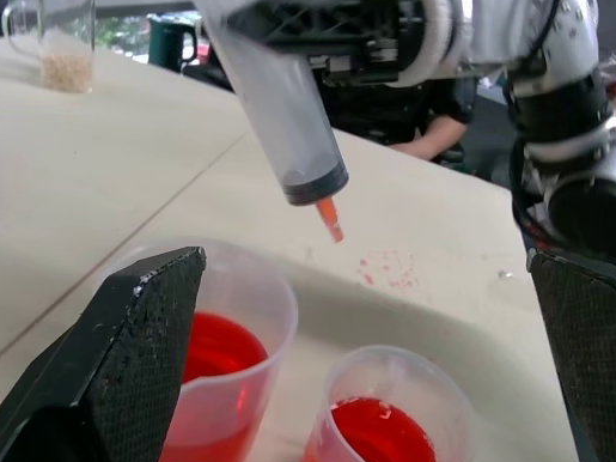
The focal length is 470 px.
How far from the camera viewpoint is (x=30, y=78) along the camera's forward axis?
0.566 metres

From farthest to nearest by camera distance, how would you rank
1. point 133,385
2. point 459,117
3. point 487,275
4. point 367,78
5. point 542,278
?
point 459,117 > point 487,275 > point 367,78 > point 542,278 > point 133,385

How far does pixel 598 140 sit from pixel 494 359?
190 millimetres

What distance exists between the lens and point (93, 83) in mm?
604

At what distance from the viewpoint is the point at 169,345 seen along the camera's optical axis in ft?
0.265

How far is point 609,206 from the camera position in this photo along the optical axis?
11.62 inches

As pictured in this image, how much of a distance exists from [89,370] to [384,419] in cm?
22.3

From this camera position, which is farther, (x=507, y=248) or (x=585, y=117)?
(x=507, y=248)

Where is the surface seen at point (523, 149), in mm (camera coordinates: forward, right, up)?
(333, 154, 59)

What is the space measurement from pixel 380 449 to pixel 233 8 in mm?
229

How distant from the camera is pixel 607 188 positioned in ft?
0.962

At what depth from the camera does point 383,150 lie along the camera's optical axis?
70.5cm

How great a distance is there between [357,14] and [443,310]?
0.916ft

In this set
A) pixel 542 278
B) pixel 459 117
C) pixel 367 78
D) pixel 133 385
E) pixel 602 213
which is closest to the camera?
pixel 133 385

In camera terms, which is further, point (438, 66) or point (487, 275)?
point (487, 275)

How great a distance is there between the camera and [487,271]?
49.8 centimetres

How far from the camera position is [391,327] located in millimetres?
384

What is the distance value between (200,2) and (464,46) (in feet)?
0.462

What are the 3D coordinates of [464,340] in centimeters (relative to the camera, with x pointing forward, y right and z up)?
(39.5, 13.2, -9.3)

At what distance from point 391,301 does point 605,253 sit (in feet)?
0.559

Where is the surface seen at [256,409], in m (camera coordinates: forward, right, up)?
(0.225, -0.025, -0.086)

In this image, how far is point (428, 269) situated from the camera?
46.8cm
